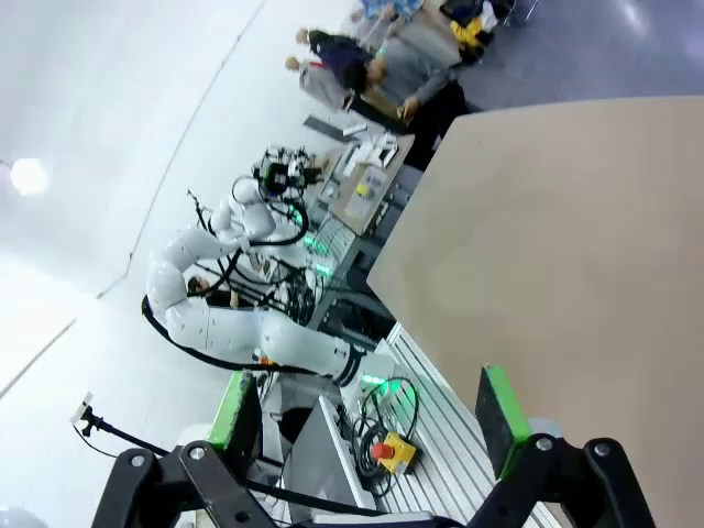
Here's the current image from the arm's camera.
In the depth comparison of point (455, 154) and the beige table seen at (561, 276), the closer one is the beige table seen at (561, 276).
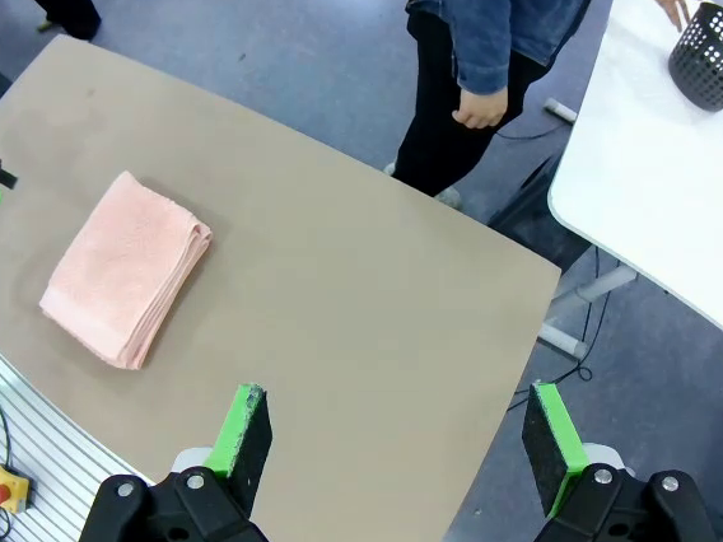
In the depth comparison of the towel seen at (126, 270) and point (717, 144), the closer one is the towel seen at (126, 270).
